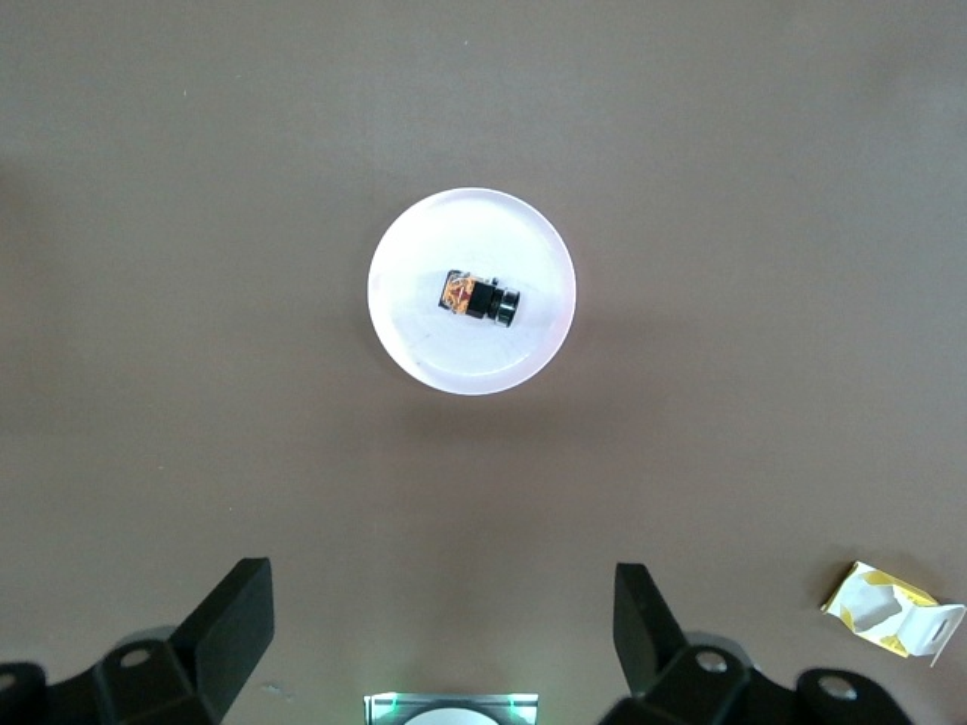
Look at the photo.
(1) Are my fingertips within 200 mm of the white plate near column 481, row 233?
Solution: no
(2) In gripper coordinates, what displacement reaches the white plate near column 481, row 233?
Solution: right by 9 mm, up by 135 mm, forward by 374 mm
